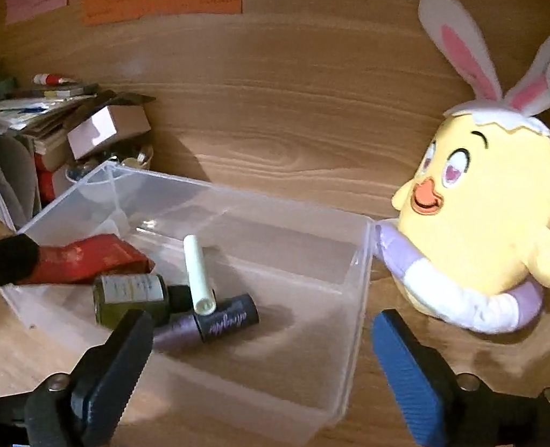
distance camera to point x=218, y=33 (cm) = 30
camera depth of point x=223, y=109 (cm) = 35
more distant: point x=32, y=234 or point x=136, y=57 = point x=136, y=57
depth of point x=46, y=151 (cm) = 30
